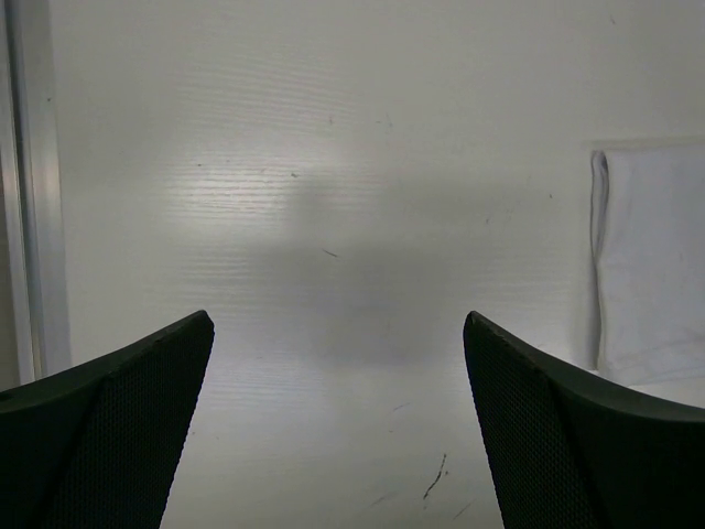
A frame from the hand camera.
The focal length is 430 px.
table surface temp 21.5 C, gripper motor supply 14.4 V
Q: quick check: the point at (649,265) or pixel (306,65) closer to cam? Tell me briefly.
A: It's pixel (306,65).
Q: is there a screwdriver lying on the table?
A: no, no screwdriver
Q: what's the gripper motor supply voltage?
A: The gripper motor supply is 14.4 V.
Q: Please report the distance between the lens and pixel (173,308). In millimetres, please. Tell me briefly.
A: It's 293 millimetres away.
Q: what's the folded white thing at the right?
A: a piece of cloth
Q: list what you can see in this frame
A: Two dark gripper fingers, a folded white cloth, a scuffed white surface and a metal strip along the left edge.
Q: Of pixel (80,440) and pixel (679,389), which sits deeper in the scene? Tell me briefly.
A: Pixel (679,389), by depth.
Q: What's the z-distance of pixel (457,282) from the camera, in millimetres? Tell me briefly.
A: Roughly 312 millimetres.
